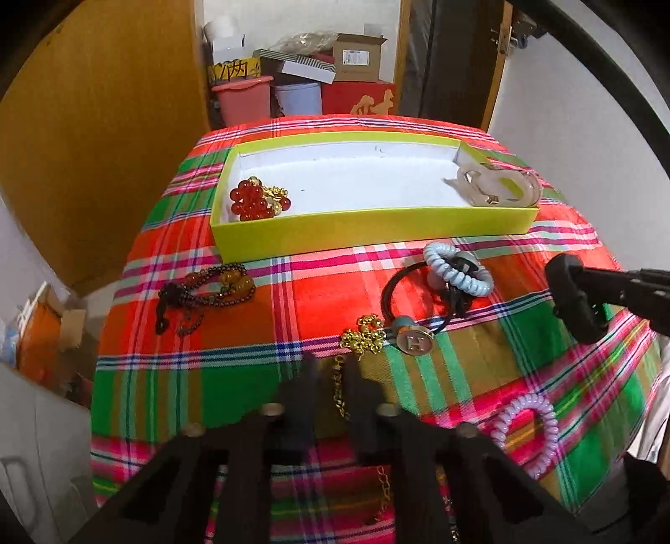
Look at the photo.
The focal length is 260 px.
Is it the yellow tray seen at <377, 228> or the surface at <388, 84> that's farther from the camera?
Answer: The surface at <388, 84>.
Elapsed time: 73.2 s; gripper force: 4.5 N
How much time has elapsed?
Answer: 73.2 s
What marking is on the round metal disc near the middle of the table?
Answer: The disc has a letter H on it.
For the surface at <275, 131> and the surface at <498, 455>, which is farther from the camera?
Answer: The surface at <275, 131>.
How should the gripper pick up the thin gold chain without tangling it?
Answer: Pinch it gently near one end and lift it slowly so that it hangs free.
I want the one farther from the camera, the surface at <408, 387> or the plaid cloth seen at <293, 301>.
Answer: The plaid cloth seen at <293, 301>.
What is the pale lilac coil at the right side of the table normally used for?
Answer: It is a spiral hair tie, normally used for holding hair back.
